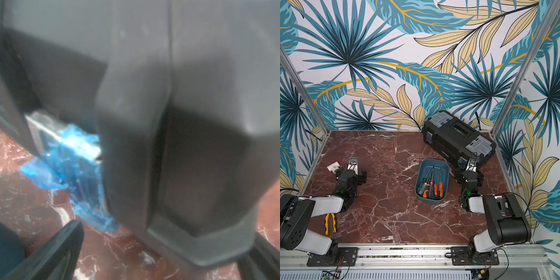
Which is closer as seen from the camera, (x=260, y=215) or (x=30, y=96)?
(x=30, y=96)

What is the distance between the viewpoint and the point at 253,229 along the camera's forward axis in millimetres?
62

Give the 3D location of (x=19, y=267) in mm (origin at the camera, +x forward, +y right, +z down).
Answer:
(67, -46, 46)

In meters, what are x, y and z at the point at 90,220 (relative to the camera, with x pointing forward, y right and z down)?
(0.108, -0.032, 0.050)

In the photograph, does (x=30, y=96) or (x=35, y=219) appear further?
(x=35, y=219)

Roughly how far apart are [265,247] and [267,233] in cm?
13.4

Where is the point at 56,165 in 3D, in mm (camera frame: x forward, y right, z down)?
(77, -38, 11)

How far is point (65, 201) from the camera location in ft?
0.64

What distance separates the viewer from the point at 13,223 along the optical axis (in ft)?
0.60

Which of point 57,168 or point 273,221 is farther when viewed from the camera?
point 273,221

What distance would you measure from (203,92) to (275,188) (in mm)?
238

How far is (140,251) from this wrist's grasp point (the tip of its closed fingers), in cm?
8.2

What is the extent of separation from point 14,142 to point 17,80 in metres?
0.23

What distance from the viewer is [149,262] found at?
0.495 feet

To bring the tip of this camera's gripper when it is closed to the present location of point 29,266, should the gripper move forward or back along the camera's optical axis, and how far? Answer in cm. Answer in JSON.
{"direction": "back", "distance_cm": 2.9}

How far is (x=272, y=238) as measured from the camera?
0.506 ft

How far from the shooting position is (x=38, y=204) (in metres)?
0.19

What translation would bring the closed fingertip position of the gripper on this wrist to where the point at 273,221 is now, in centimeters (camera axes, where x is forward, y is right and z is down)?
(6.9, 14.1, 3.7)

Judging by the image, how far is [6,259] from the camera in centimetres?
12.7

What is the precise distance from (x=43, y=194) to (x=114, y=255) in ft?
0.36

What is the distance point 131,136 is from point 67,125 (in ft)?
0.14

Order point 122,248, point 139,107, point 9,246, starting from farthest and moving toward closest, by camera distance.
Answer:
1. point 122,248
2. point 9,246
3. point 139,107

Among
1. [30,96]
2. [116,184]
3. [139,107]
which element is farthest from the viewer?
[30,96]

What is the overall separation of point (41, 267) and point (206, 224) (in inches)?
2.65

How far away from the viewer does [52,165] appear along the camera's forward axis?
0.08 metres

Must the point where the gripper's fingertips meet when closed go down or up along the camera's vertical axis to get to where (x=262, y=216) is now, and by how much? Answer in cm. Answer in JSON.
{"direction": "down", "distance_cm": 3.3}

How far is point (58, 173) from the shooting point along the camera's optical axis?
3.17 inches
